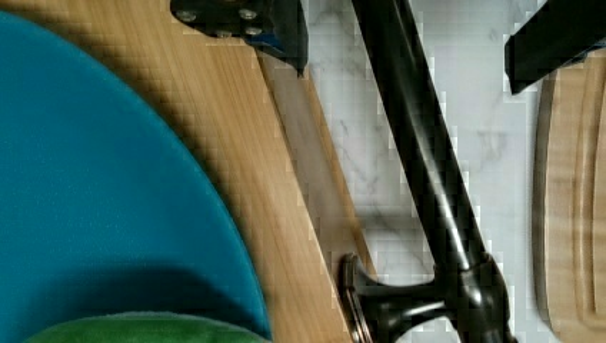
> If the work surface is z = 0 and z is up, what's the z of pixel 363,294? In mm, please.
Its height is 99 millimeters.
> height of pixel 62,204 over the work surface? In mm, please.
Its height is 137 millimeters.
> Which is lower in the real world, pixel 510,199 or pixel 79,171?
Pixel 510,199 is lower.
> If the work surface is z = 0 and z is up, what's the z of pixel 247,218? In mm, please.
Its height is 131 millimeters.
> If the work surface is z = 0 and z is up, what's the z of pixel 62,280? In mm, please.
It's 137 millimeters up.
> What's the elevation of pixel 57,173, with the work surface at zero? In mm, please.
Its height is 137 millimeters.
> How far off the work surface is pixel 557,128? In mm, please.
It's 17 millimeters up.
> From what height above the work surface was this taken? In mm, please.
It's 273 millimeters up.
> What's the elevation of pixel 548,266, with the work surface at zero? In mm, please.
It's 17 millimeters up.
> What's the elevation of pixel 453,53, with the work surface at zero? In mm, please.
Its height is 0 millimeters.
